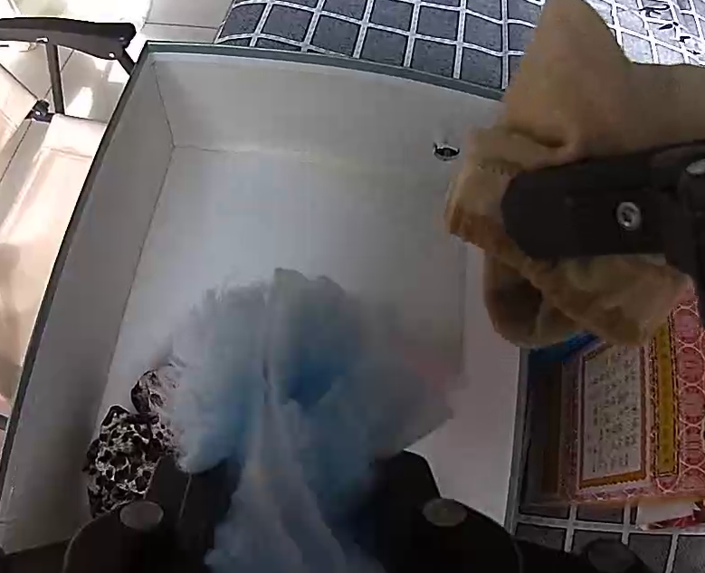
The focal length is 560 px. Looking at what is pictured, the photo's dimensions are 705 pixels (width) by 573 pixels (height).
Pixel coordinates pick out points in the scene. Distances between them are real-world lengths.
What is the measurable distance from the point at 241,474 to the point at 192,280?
254 millimetres

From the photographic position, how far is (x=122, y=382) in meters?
0.29

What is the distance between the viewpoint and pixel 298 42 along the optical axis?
397mm

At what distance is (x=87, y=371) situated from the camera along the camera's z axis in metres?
0.26

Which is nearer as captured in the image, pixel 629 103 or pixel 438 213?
pixel 629 103

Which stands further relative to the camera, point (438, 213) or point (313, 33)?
point (313, 33)

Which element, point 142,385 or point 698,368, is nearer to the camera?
point 698,368

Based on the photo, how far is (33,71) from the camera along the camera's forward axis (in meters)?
1.09

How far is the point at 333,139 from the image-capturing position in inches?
13.10

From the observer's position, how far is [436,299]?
0.33 meters

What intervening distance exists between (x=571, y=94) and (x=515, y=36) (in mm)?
374

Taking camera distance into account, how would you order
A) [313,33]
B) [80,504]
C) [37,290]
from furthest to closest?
1. [37,290]
2. [313,33]
3. [80,504]

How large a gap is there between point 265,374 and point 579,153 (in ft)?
0.24

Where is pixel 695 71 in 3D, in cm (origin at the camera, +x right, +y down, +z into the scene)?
(7.7, -4.6, 9.9)

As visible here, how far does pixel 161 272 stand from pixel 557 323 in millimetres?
254

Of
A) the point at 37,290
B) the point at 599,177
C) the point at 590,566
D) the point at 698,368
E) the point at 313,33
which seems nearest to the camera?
the point at 590,566

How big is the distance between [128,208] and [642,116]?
0.26 m

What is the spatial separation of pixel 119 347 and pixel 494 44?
0.37 m

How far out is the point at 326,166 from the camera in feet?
1.15

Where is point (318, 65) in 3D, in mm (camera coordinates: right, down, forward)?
(-16, -115, 274)

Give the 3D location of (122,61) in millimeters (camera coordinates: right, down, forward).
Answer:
(-274, -275, 593)

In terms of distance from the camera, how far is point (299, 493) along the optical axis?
0.08 m

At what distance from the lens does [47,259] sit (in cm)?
64.9
